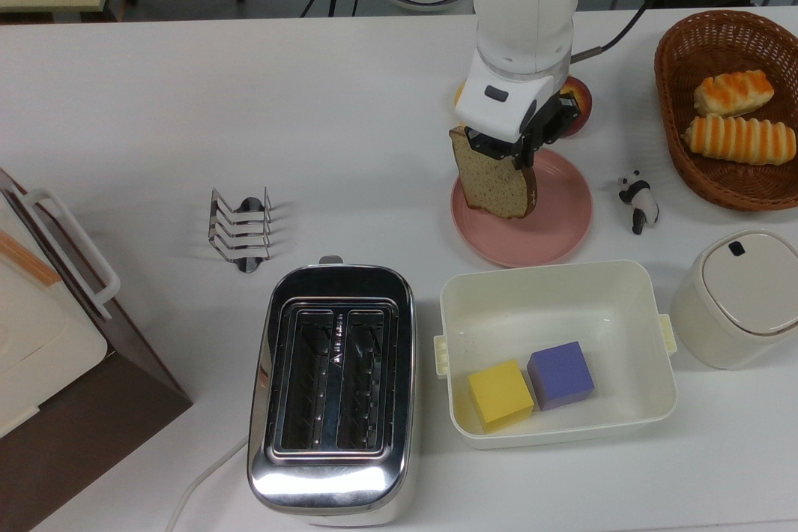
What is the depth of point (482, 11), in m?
0.541
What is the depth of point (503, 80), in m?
0.601
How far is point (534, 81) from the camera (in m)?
0.597
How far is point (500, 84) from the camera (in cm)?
61.3
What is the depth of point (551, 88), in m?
0.614
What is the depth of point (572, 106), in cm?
73.5
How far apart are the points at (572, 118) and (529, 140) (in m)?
0.060
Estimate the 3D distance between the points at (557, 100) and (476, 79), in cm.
10.9
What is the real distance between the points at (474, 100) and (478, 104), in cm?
0.6
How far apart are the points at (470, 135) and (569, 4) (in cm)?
22.5
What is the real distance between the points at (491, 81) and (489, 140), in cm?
14.8
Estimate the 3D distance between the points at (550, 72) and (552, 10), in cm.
7.9
